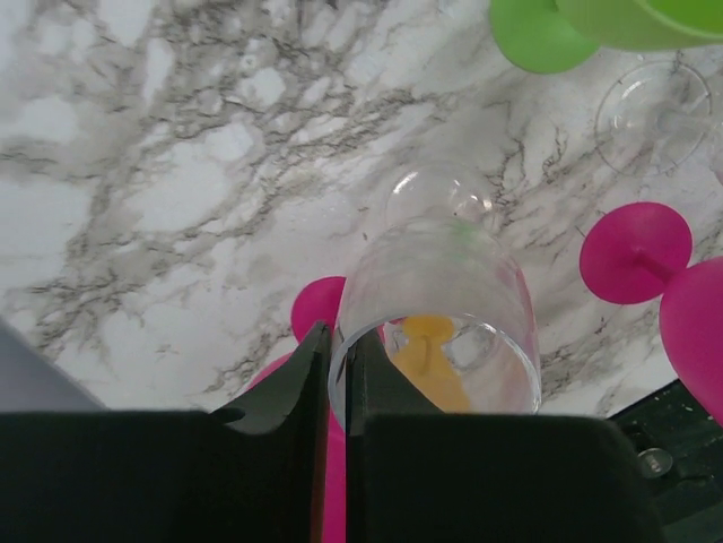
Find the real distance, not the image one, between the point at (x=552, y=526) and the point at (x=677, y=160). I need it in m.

Somewhere around 0.331 m.

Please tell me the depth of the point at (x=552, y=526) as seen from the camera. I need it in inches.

Roughly 1.1 in.

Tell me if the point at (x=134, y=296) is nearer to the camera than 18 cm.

No

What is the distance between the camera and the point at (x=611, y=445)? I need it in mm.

That's 33 mm.

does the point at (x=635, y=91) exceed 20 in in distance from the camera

No

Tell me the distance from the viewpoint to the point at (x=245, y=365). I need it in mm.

Maybe 359 mm.

